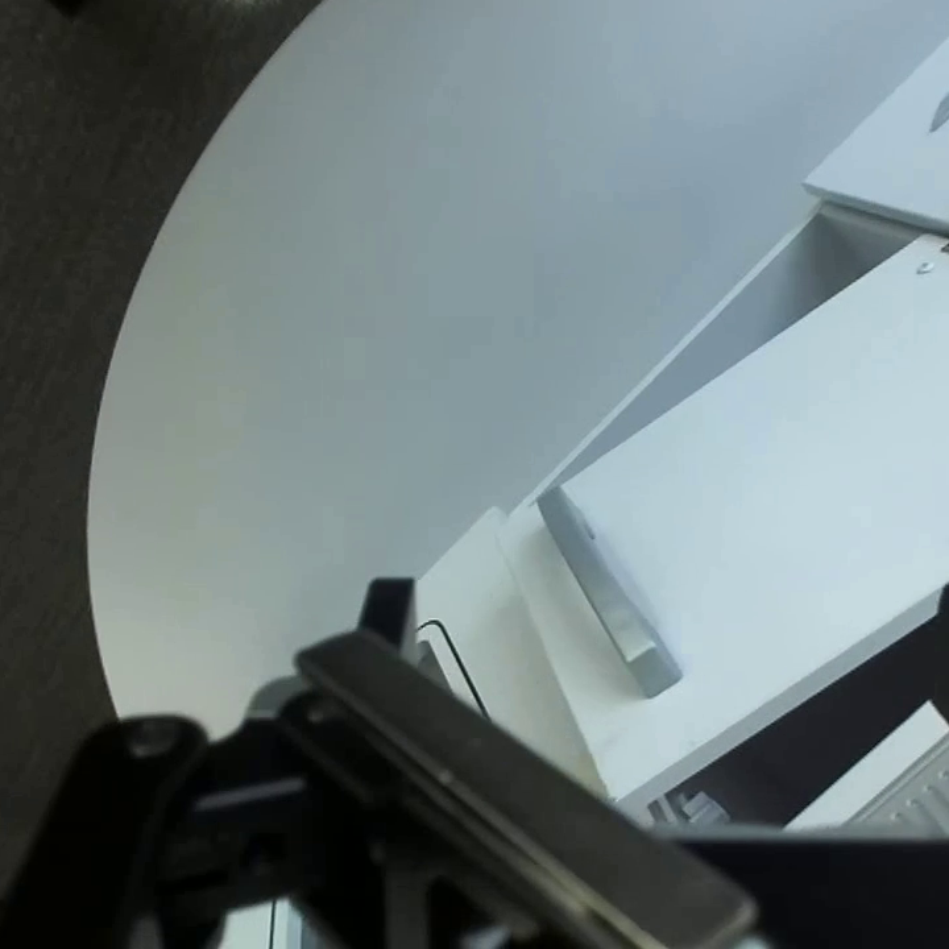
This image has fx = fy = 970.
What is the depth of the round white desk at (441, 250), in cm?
54.9
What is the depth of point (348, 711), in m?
0.11
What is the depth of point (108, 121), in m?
1.14
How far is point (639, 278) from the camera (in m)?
0.58
